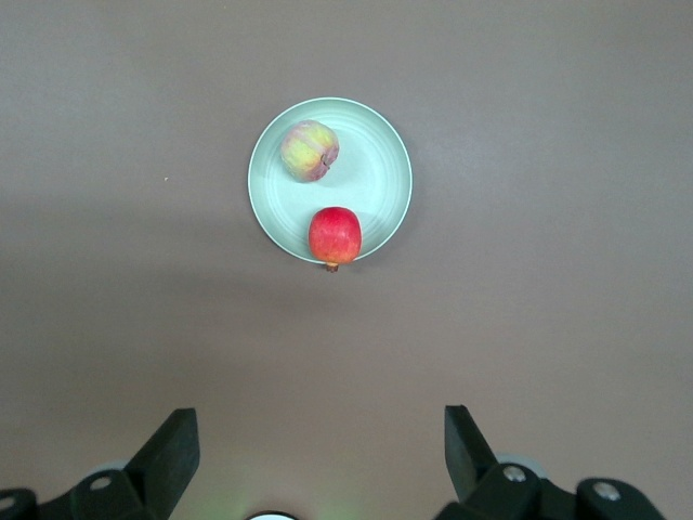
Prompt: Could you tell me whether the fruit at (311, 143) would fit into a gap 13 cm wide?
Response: Yes.

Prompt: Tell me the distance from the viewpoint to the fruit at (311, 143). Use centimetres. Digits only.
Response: 52.3

